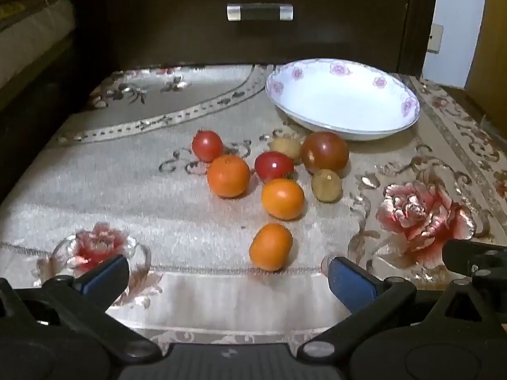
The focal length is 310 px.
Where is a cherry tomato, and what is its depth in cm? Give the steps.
Position in the image: (272, 164)
Endpoints: (255, 169), (292, 161)
Span in pixels = √((292 − 255)² + (169 − 161)²) = 38 px
True span ≈ 3.2 cm
Depth = focal length × true span / span in pixels = 310 × 3.2 / 38 = 26.1 cm
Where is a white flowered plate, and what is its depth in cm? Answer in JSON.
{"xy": [354, 99], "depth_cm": 34.6}
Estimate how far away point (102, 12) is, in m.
0.38
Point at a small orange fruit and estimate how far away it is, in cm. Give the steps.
Position in the image: (270, 249)
Endpoints: (263, 270), (278, 224)
Span in pixels = √((278 − 263)² + (270 − 224)²) = 48 px
True span ≈ 3.1 cm
Depth = focal length × true span / span in pixels = 310 × 3.1 / 48 = 20.0 cm
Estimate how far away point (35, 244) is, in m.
0.21
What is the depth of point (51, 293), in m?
0.08
